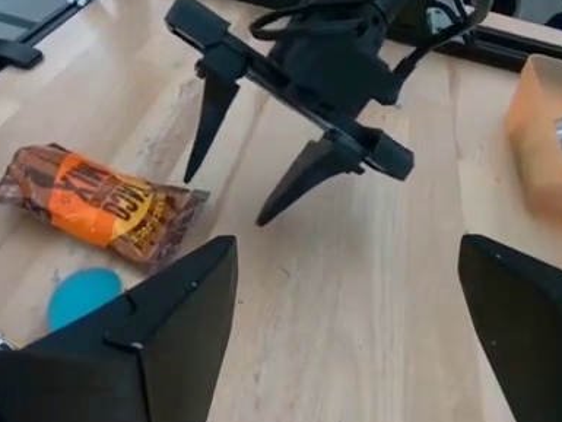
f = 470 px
<question>If this photo were rotated a quarter turn anticlockwise, which part would the ramen noodle packet at (129, 213) end up in, top or bottom?
1: bottom 2: top</question>
<answer>1: bottom</answer>
<question>If you kept only the pixel columns with index above width / 2, would the ramen noodle packet at (129, 213) still be visible?
1: yes 2: no</question>
<answer>2: no</answer>
